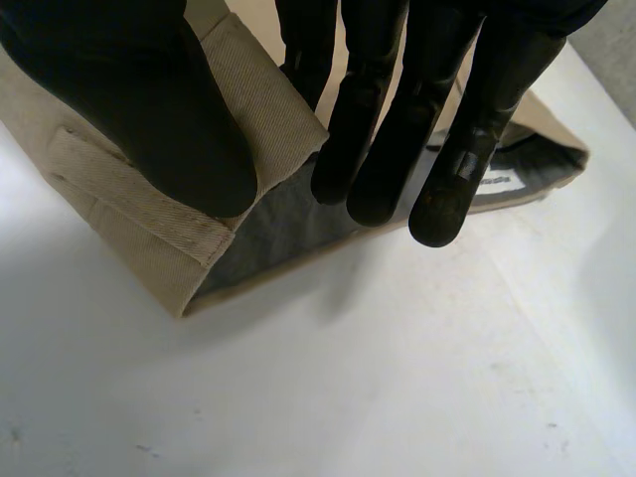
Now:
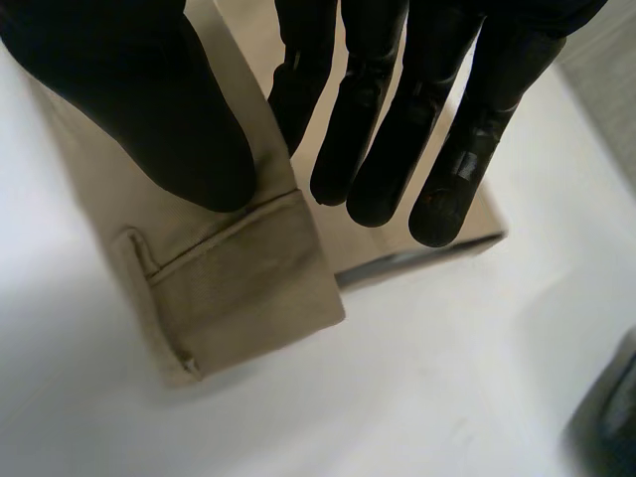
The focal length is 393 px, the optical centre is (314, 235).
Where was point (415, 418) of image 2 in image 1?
[503, 427]
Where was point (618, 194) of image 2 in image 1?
[628, 134]
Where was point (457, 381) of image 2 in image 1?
[536, 366]
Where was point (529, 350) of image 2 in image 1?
[596, 314]
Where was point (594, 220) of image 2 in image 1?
[616, 161]
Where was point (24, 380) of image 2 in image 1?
out of view
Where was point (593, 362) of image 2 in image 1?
out of view
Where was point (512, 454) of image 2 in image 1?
[613, 449]
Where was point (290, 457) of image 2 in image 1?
out of view
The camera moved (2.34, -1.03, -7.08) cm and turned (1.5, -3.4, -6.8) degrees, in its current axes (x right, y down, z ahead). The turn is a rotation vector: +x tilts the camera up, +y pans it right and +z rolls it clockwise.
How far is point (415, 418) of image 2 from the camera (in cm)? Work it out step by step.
Same point in image 1: (503, 427)
Lens distortion: small
With the camera's turn undone = (503, 427) rotated by (-1.5, 3.4, 6.8) degrees = (509, 469)
Shift in x = 509 - 415 = 94 px
Pixels from centre = 509 - 314 = 195 px
Depth = (focal length * move right - pixels from centre * move ahead) / shift = (393 * 2.34 - 195 * (-7.08)) / 94 = (919.62 - (-1380.6)) / 94 = 2300.22 / 94 = 24.5 cm
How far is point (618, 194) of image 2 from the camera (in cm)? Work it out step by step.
Same point in image 1: (628, 134)
Lens distortion: small
With the camera's turn undone = (628, 134) rotated by (-1.5, 3.4, 6.8) degrees = (676, 181)
Shift in x = 676 - 618 = 58 px
Pixels from centre = 676 - 314 = 362 px
Depth = (focal length * move right - pixels from centre * move ahead) / shift = (393 * 2.34 - 362 * (-7.08)) / 58 = (919.62 - (-2562.96)) / 58 = 3482.58 / 58 = 60.0 cm
